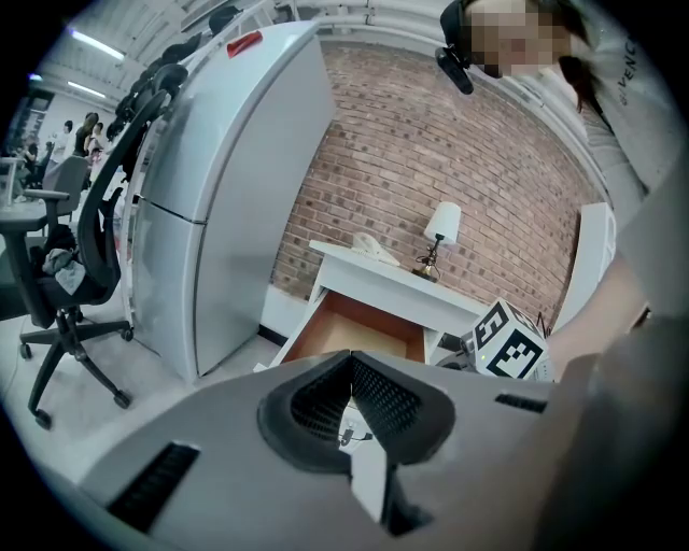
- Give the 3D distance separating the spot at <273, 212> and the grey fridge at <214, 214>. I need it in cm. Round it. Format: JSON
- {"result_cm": 31}
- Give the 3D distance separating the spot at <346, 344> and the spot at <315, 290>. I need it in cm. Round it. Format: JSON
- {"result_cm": 17}
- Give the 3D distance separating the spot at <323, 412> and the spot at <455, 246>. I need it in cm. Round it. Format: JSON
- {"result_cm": 99}
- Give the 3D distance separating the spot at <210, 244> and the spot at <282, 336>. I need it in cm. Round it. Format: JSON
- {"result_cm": 73}
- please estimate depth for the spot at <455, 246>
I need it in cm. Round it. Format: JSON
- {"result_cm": 81}
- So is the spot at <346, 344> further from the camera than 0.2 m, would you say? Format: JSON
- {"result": true}
